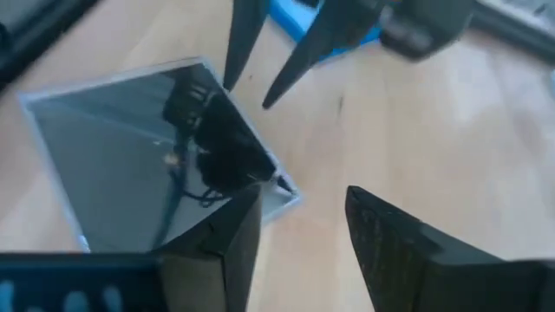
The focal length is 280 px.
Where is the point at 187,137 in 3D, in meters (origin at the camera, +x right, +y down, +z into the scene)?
(-0.063, -0.013, 0.197)

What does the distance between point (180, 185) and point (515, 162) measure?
0.354 m

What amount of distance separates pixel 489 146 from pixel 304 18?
9.81 inches

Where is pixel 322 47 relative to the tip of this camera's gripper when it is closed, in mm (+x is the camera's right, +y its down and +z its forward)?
(15, -81, 50)

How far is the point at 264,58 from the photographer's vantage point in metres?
0.268

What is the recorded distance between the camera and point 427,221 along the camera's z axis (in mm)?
227

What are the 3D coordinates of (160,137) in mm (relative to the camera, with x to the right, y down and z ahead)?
(-80, -13, 190)

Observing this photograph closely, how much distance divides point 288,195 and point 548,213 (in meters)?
0.282

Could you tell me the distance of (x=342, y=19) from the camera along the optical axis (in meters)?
0.153

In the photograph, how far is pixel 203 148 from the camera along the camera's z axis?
7.72 inches

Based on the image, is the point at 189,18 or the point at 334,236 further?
the point at 189,18

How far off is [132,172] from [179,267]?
0.508 feet

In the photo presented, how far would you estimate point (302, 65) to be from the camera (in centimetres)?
16.1

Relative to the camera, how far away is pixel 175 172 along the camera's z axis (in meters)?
0.182

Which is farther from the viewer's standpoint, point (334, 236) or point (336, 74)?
point (336, 74)

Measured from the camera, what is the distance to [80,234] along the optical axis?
0.148 m

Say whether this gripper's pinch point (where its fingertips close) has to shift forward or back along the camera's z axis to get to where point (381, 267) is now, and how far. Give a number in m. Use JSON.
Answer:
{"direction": "back", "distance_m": 0.032}

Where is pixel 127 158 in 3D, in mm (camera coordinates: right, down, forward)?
(-95, 1, 176)

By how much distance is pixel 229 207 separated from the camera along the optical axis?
82mm

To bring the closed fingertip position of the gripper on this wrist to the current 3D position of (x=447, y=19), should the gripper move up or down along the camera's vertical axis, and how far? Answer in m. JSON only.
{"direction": "up", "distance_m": 0.091}

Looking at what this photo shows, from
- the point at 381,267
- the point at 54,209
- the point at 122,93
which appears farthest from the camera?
the point at 122,93

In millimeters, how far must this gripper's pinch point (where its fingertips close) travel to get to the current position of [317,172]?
111

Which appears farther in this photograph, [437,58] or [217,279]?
[437,58]

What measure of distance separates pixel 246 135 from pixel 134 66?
101 millimetres

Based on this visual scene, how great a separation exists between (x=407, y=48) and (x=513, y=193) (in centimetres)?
21.1

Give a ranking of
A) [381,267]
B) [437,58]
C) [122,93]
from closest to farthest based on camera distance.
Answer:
[381,267], [122,93], [437,58]

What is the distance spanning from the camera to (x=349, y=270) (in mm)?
184
